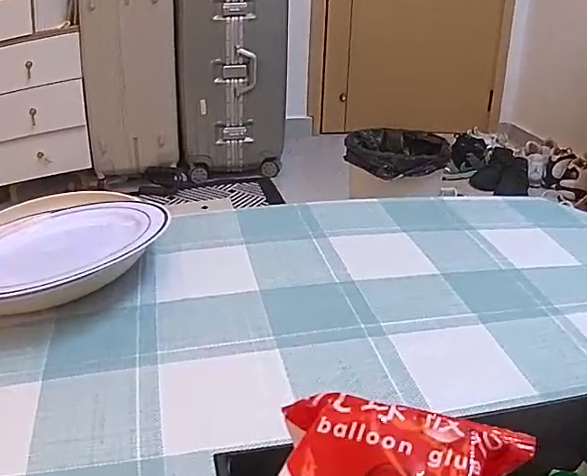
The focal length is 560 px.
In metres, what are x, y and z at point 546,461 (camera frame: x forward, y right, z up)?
(0.205, 0.109, -0.092)

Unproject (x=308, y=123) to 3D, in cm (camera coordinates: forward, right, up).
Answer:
(241.6, 5.9, 51.1)

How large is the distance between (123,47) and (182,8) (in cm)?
21.7

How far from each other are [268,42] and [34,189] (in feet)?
3.036

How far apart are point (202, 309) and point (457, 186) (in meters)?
1.655

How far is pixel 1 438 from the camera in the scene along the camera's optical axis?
0.878 feet

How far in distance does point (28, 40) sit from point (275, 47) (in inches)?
31.20

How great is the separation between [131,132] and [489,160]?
4.100 feet

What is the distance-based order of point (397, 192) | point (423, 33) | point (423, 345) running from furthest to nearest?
point (423, 33) → point (397, 192) → point (423, 345)

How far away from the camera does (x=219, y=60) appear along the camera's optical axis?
5.619 ft

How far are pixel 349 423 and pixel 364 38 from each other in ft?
7.793

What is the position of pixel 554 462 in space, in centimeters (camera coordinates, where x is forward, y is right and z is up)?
(20.7, 11.4, -9.3)

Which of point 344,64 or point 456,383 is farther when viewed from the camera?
point 344,64

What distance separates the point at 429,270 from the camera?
0.443 metres

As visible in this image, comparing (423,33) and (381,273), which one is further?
(423,33)

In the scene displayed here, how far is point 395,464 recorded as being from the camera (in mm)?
104

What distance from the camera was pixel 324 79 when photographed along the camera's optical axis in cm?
234.0

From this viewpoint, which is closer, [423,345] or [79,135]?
[423,345]

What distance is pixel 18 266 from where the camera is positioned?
417 mm

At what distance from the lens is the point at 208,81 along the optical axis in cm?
173.9

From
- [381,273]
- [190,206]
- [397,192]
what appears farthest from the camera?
[190,206]

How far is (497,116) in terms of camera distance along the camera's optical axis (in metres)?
2.573

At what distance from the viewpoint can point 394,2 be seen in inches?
87.99
